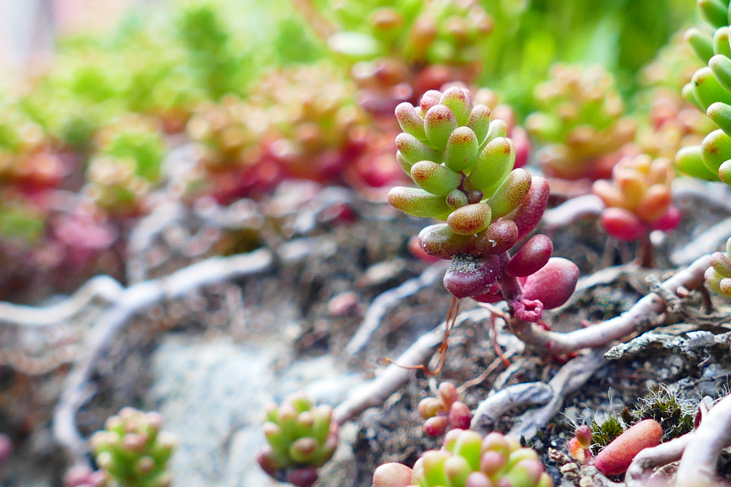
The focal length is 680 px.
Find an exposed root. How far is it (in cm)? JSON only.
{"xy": [615, 323], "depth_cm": 10.7}
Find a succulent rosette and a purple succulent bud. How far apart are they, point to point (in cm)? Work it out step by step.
Succulent rosette: pixel (476, 201), depth ~ 9.6 cm
Purple succulent bud: pixel (531, 207), depth ~ 9.7 cm
Gap across the image ~ 0.8 cm
Depth gap = 9.7 - 9.6 = 0.1 cm
Total distance = sqrt(gap across the image**2 + depth gap**2) = sqrt(0.8**2 + 0.1**2) = 0.8 cm
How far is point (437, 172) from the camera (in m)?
0.092
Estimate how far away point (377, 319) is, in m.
0.143
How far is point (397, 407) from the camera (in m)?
0.122
